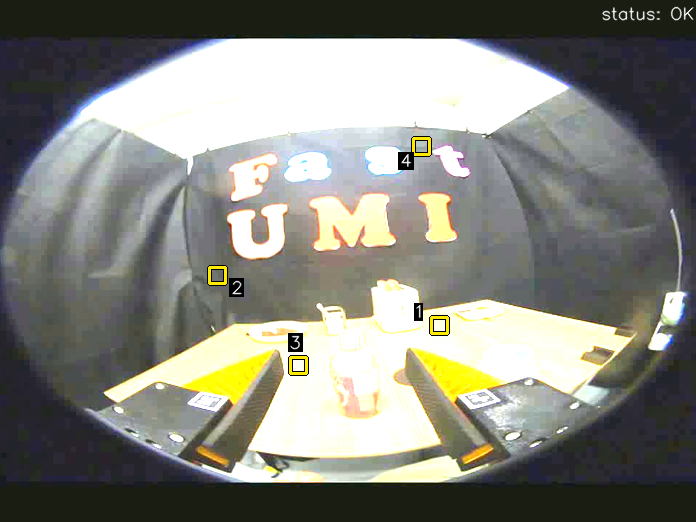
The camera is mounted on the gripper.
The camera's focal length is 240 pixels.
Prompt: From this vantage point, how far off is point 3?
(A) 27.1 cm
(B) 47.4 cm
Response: B

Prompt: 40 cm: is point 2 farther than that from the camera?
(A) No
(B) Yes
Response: B

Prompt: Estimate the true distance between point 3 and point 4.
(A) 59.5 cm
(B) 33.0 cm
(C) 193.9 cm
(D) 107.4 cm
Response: D

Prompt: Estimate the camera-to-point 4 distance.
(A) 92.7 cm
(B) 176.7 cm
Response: A

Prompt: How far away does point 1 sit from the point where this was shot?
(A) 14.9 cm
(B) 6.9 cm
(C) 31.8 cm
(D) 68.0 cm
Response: D

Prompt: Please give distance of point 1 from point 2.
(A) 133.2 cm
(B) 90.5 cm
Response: B

